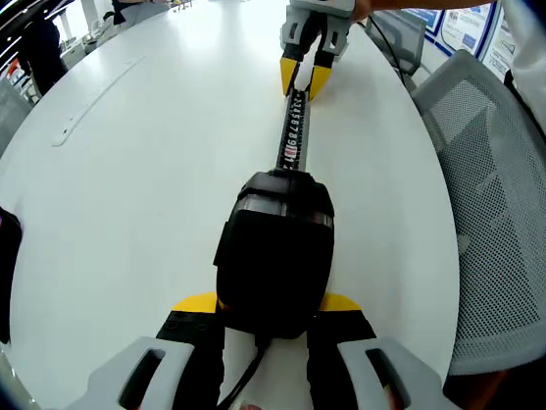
Find out if the black tape measure at (x=276, y=253) is farther than 29 mm from the camera
True or false? -> true
Find out if the surface at (x=145, y=335) is farther than 60 mm from the camera
True or false? -> true
Find out if the surface at (x=331, y=34) is farther than 440 mm from the camera
True or false? -> false
Find out if the surface at (x=180, y=274) is farther than 300 mm from the camera
True or false? -> false
Find out if the surface at (x=273, y=204) is farther than 50 mm from the camera
True or false? -> true
Find out if the surface at (x=411, y=318) is farther than 80 mm from the camera
True or false? -> true
I'm checking: the surface at (x=333, y=310) further than 170 mm from the camera? True or false? -> false
depth of the surface at (x=265, y=363) -> 116 mm
